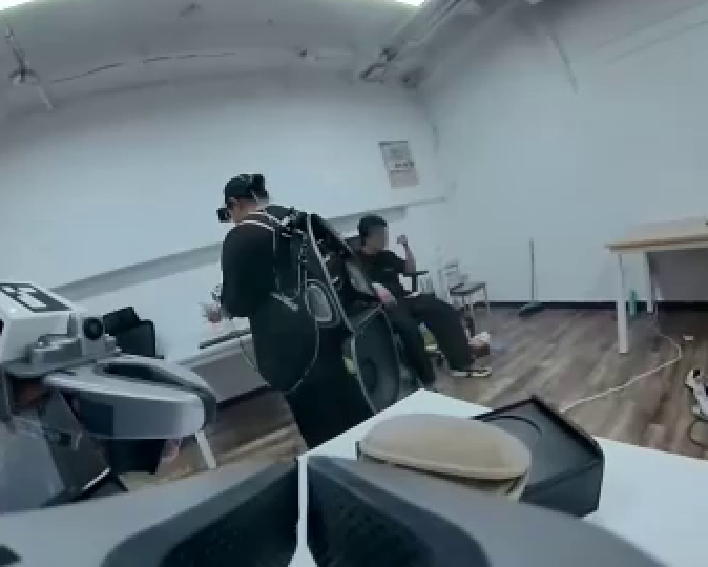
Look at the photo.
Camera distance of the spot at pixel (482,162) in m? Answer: The spot at pixel (482,162) sits about 3.46 metres away.
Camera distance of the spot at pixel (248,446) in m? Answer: The spot at pixel (248,446) sits about 1.85 metres away.
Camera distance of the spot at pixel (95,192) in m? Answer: The spot at pixel (95,192) sits about 2.00 metres away.
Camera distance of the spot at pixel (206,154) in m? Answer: The spot at pixel (206,154) sits about 2.49 metres away.
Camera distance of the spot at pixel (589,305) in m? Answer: The spot at pixel (589,305) sits about 2.88 metres away.
